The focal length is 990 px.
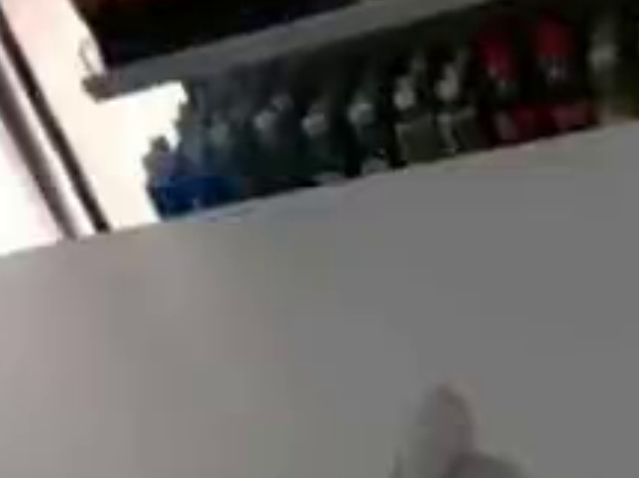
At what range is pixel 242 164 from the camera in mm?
1551

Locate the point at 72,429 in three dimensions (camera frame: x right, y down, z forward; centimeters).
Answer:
(-12.6, 9.9, 51.3)

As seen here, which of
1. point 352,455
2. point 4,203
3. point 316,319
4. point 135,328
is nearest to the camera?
point 352,455

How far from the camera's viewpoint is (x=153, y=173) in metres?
1.651

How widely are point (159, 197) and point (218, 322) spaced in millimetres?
1106

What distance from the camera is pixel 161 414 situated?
19.48 inches

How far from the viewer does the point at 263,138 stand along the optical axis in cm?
152.6

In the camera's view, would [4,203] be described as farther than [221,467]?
Yes

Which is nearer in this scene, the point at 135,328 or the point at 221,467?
the point at 221,467

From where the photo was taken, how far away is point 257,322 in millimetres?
541

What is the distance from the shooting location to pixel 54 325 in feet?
2.083

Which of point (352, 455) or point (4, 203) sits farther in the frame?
point (4, 203)

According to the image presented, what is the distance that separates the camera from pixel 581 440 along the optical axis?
366 millimetres

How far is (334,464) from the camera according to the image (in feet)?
1.338

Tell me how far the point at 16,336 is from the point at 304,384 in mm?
254

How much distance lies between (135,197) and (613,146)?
203.1cm

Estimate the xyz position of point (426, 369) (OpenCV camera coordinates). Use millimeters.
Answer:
(49, 60, 445)

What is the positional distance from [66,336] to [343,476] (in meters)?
0.274

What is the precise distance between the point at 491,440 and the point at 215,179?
1227 millimetres

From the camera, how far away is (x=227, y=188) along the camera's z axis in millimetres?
1578

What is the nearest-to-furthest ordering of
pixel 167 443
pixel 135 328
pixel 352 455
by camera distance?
pixel 352 455, pixel 167 443, pixel 135 328

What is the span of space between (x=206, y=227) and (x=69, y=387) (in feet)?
0.568

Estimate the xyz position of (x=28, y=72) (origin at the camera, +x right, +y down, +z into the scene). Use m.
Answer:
(-0.422, -0.238, 1.501)
